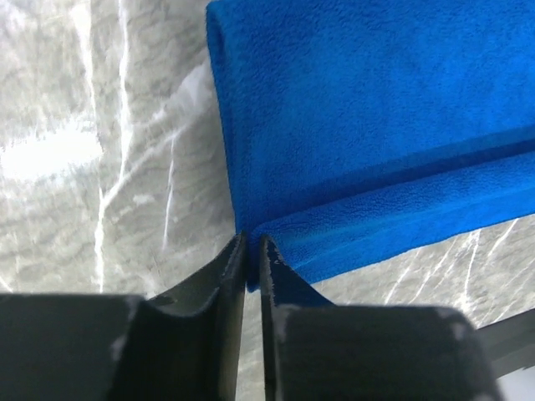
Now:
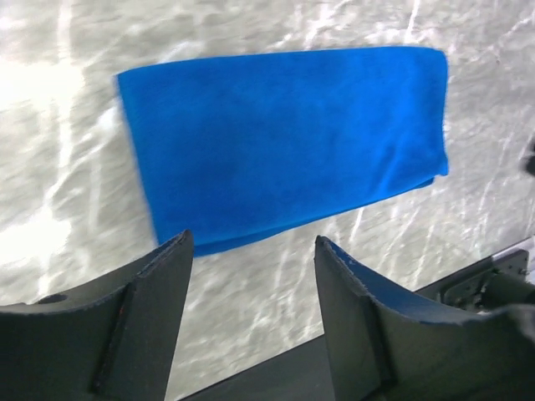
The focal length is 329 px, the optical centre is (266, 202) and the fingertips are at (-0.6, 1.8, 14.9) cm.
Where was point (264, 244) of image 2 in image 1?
[385, 262]
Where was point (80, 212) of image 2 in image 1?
[146, 228]
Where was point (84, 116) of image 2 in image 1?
[155, 80]
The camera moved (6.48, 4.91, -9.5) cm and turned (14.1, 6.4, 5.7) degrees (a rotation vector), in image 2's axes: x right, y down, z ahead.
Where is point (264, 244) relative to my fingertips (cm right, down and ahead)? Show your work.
In image 1: (385, 262)
Lens distortion: small
With the camera's turn undone = (385, 262) rotated by (-14.1, -6.4, -5.7) degrees = (362, 336)
Disparity in x = 362 − 264 = 98 px
Pixels from centre = 362 − 266 = 96 px
Depth = (focal length × move right − pixels from centre × move ahead) / disparity = (329 × 6.48 − 96 × (-9.5)) / 98 = (2131.92 − (-912)) / 98 = 3043.92 / 98 = 31.1 cm
Right of the camera = (x − centre x) × depth / focal length = (264 − 266) × 31.1 / 329 = -0.2 cm
Down from the camera = (y − centre y) × depth / focal length = (244 − 202) × 31.1 / 329 = 4.0 cm
From the fingertips = (right, down, depth) − fingertips = (-0.2, 4.0, 31.1) − (-0.6, 1.8, 14.9) = (0.4, 2.2, 16.2) cm
Between the fingers? no
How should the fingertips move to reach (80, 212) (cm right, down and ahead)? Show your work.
In image 1: (146, 228)
Lens distortion: small
With the camera's turn undone = (146, 228) rotated by (-14.1, -6.4, -5.7) degrees = (102, 332)
Disparity in y = 332 − 212 = 120 px
Pixels from centre = 332 − 202 = 130 px
Depth = (focal length × move down − pixels from centre × move ahead) / disparity = (329 × 4.91 − 130 × (-9.5)) / 120 = (1615.39 − (-1235)) / 120 = 2850.39 / 120 = 23.8 cm
Right of the camera = (x − centre x) × depth / focal length = (80 − 266) × 23.8 / 329 = -13.5 cm
Down from the camera = (y − centre y) × depth / focal length = (212 − 202) × 23.8 / 329 = 0.7 cm
From the fingertips = (right, down, depth) − fingertips = (-13.5, 0.7, 23.8) − (-0.6, 1.8, 14.9) = (-12.9, -1.1, 8.9) cm
Between the fingers? no
